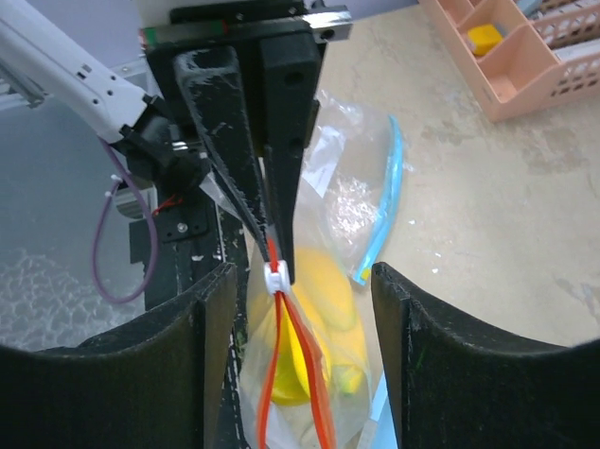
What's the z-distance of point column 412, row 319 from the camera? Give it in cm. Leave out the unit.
9.0

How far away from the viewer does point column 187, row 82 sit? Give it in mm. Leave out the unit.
128

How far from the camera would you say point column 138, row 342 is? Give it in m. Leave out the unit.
0.070

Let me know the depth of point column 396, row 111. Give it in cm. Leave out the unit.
57.4

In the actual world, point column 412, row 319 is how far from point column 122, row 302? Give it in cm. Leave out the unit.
48.3

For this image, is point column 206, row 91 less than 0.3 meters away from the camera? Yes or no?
Yes

